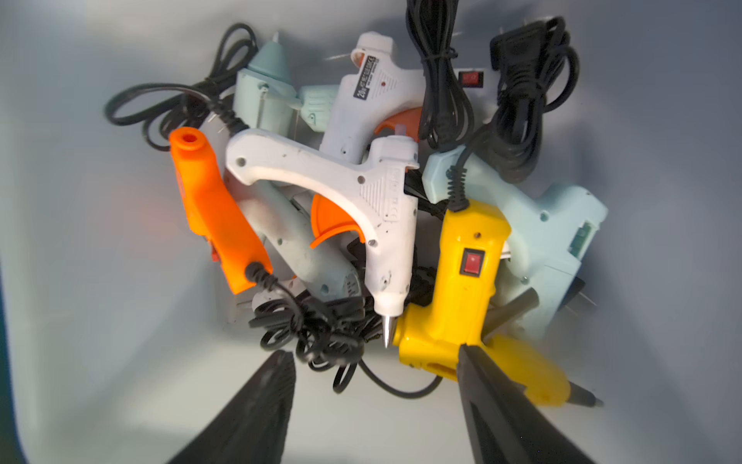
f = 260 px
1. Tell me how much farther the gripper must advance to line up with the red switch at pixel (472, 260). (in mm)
54 millimeters
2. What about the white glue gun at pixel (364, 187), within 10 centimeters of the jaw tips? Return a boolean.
true
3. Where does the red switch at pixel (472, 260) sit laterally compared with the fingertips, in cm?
4.9 centimeters to the right
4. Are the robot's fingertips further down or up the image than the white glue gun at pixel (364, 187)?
down
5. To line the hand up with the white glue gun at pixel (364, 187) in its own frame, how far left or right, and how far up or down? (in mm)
8 millimeters to the left, then 41 millimeters up
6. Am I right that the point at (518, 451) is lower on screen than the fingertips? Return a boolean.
true
